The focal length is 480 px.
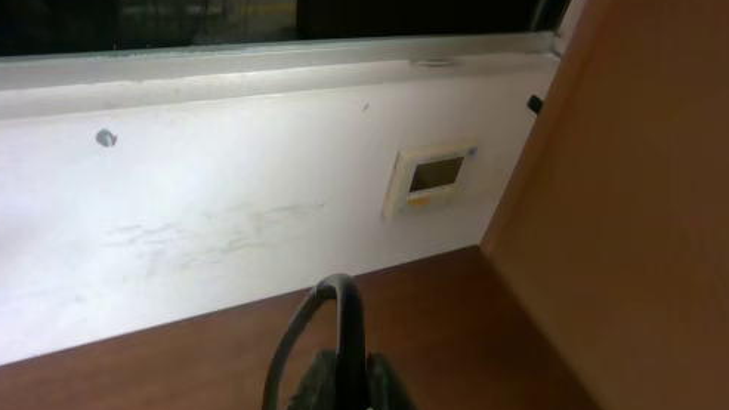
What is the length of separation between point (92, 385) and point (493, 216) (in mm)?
669

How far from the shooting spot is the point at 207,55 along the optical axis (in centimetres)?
47.9

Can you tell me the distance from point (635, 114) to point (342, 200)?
1.266 feet

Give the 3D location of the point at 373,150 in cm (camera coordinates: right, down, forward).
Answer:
(1.1, -7.0, 61.6)

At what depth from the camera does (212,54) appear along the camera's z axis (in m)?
0.482

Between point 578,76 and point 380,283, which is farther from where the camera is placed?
point 380,283

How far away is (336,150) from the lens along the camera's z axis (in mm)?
589

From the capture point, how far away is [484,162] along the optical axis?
2.420 feet

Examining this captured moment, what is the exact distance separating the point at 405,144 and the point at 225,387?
1.319 feet

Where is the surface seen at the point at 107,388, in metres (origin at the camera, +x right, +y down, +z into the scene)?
(-0.331, 0.235, 0.610)

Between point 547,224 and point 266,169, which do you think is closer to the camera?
point 266,169

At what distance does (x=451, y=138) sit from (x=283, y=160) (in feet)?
0.794

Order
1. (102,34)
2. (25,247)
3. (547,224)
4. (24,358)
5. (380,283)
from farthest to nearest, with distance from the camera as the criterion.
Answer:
(380,283) > (547,224) > (24,358) > (25,247) > (102,34)

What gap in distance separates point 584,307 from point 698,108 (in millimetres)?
323

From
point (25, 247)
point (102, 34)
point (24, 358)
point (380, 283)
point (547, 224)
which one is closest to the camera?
point (102, 34)

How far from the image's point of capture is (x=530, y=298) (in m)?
0.821

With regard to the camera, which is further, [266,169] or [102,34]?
[266,169]

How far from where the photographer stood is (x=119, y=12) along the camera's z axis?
45.3 centimetres

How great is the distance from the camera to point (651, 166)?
58.9 cm

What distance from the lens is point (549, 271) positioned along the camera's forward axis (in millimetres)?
772

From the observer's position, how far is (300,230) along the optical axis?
669 millimetres

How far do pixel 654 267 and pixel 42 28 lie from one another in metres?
0.729

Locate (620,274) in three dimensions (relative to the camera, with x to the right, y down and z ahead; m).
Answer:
(0.346, 0.094, 0.654)
